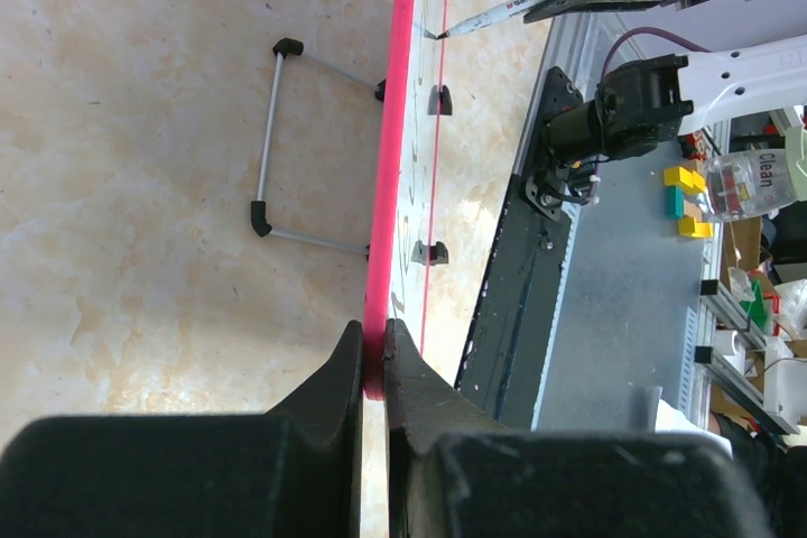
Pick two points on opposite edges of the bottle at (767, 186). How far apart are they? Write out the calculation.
Actual span ≈ 10.1 cm
Endpoints: (762, 150), (771, 209)
Span in pixels = sqrt((771 - 762)^2 + (209 - 150)^2) = 60 px
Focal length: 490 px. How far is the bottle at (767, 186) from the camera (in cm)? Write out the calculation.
Distance = focal length * actual span / span in pixels = 490 * 10.1 / 60 = 82.5 cm
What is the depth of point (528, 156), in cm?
56.1
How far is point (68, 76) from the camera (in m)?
0.286
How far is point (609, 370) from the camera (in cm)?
63.0
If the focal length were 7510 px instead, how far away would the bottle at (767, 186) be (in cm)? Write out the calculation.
Distance = focal length * actual span / span in pixels = 7510 * 10.1 / 60 = 1264.2 cm
